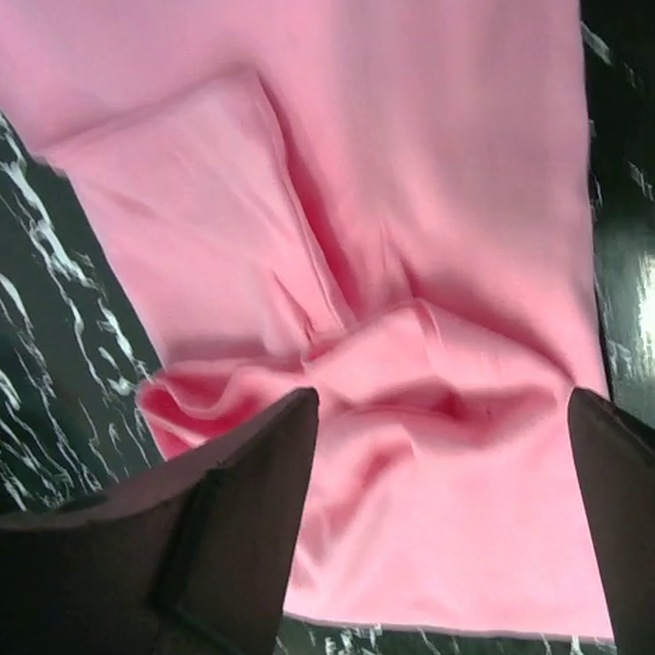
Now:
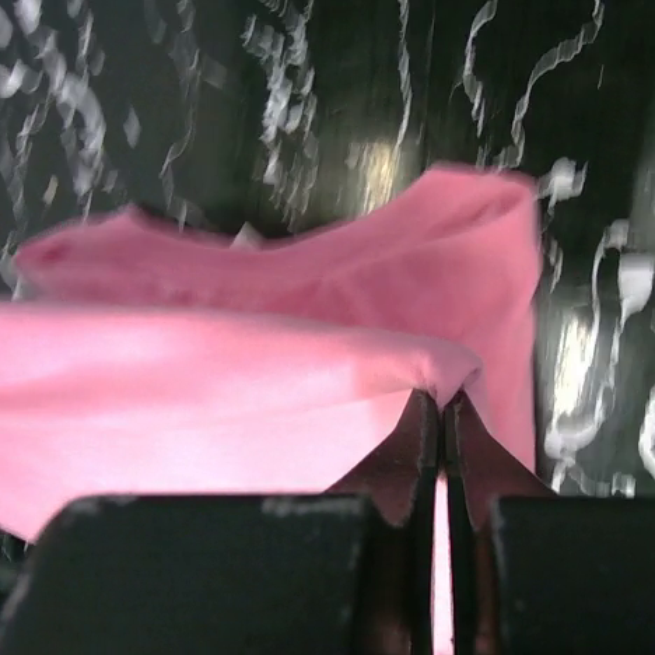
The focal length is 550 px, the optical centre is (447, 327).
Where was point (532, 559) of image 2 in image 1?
on the gripper
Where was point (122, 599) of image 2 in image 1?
on the gripper
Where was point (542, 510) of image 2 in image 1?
on the gripper
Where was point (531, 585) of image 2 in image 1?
on the gripper
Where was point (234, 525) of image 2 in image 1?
on the gripper
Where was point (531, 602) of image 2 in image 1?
on the gripper
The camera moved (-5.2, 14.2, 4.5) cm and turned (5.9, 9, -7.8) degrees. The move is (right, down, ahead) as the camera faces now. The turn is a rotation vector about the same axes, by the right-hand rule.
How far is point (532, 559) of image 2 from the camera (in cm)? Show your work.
Same point in image 1: it moves with the camera, so can't triangulate
Depth by eye ≈ 3.2 cm
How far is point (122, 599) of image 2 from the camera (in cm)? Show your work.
Same point in image 1: it moves with the camera, so can't triangulate
Depth by eye ≈ 3.0 cm
